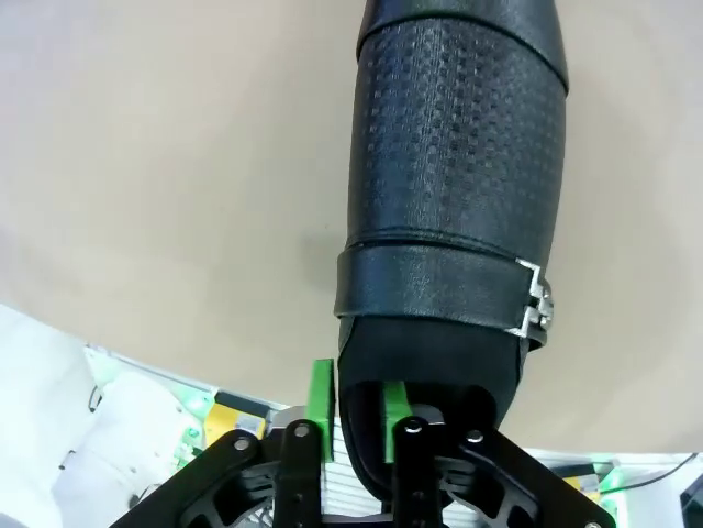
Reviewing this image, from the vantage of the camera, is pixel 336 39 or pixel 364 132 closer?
pixel 364 132

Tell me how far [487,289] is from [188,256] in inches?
7.31

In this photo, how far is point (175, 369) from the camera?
0.945 ft

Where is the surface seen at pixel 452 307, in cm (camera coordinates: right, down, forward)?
(2.7, 0.9, 10.4)

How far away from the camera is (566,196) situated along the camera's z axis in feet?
0.564

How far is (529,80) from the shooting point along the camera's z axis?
112mm

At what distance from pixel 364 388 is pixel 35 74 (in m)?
0.280

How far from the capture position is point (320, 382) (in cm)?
12.7

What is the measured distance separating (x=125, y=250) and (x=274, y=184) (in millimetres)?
122

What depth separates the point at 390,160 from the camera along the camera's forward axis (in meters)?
0.112

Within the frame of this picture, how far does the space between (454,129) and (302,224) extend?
0.112 m

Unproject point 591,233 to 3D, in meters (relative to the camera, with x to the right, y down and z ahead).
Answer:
(0.123, -0.020, 0.178)

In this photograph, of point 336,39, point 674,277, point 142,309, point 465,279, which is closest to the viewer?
point 465,279

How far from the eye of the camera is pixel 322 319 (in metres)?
0.235

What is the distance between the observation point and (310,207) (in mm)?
200

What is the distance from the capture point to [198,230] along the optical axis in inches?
8.64

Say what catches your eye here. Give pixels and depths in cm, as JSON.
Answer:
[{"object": "loafer", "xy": [457, 165], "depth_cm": 10.9}]

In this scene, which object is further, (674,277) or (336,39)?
(674,277)
